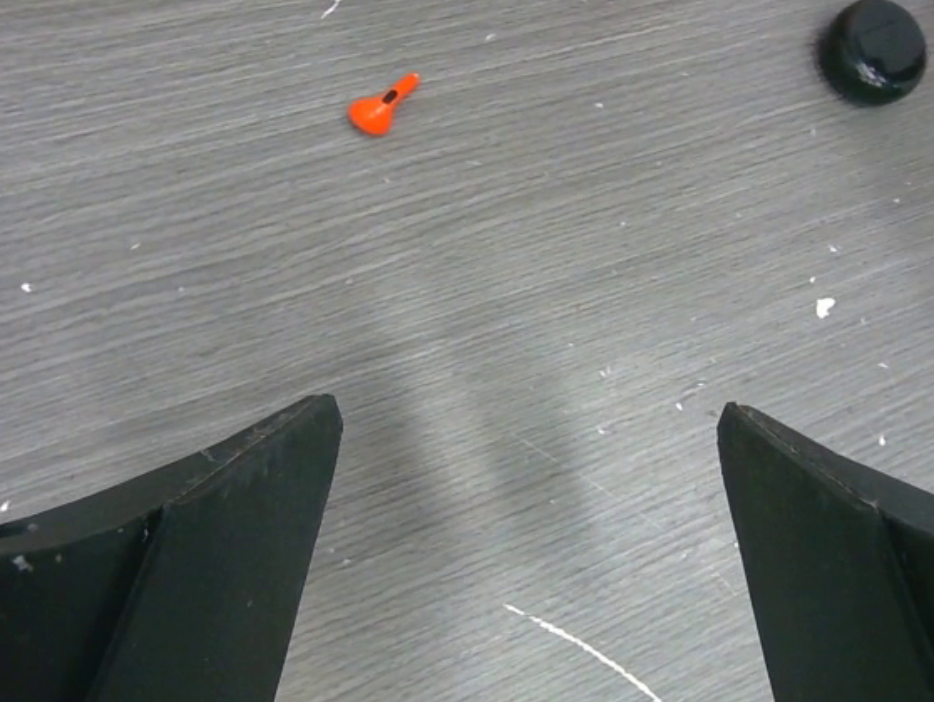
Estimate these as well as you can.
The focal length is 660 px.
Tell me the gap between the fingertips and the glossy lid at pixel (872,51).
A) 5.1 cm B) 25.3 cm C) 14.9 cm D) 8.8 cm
B) 25.3 cm
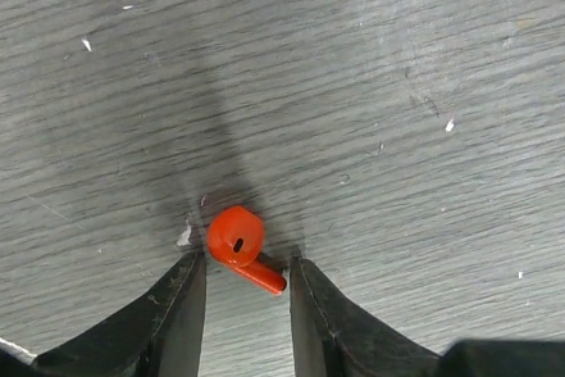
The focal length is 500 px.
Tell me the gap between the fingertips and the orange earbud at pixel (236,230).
1.6 cm
